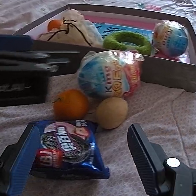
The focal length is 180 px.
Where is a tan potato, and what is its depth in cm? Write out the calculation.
Pixel: (112, 112)
Edge pixels: (95, 113), (128, 113)
Span in the image = 128 - 95 = 33 px
Real span: about 3.2 cm
Depth = focal length * real span / span in the image = 180 * 3.2 / 33 = 17.5 cm
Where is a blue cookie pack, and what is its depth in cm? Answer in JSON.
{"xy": [67, 148], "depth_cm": 13.1}
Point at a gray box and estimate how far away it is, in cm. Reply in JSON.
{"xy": [174, 72], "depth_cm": 20.0}
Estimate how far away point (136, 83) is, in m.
0.182
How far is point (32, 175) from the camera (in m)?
0.130
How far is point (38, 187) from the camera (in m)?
0.126
